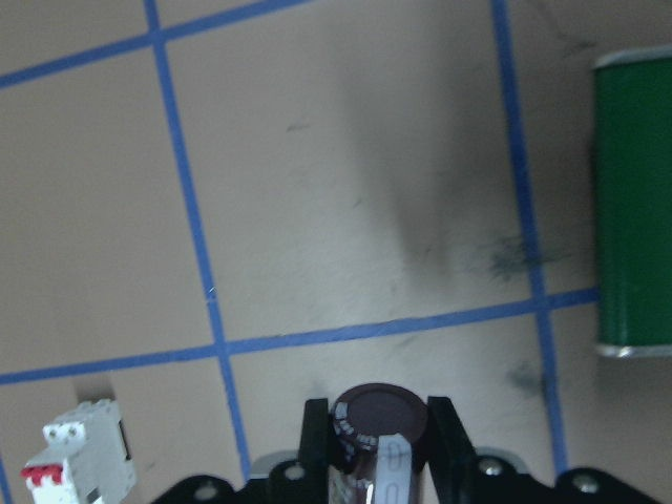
viewer distance to the spot at pixel column 539, row 154 (millimeters): 328
the spot at pixel column 406, row 348 distance from lens (millimeters): 364
straight-line distance the spot at pixel column 20, row 101 to the spot at pixel column 379, row 145 (millimeters): 291
the spot at pixel column 20, row 101 camera range (millimeters): 387
the spot at pixel column 253, row 334 camera distance (millimeters): 383
the spot at pixel column 379, row 145 distance from lens (millimeters): 345
depth at the spot at pixel column 144, row 463 (millimeters): 413
sensor-to-spot at pixel column 281, row 466 distance (millimeters): 114
